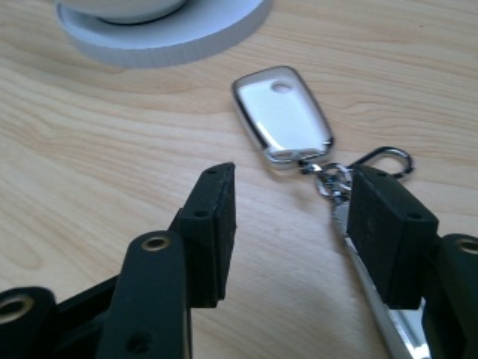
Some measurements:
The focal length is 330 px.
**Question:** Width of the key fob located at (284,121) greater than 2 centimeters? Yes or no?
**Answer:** Yes.

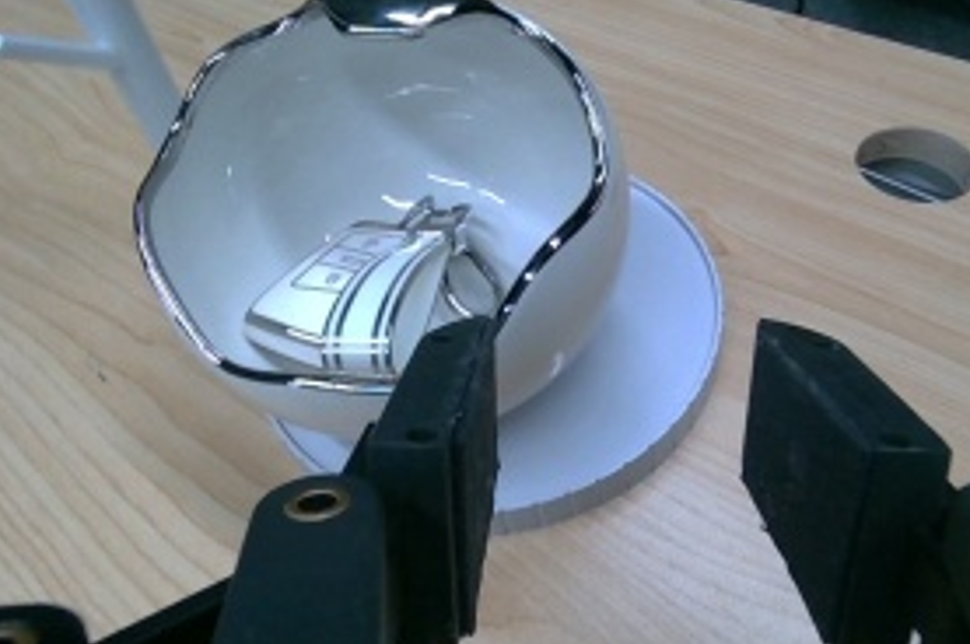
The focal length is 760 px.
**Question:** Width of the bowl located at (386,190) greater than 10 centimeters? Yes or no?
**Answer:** Yes.

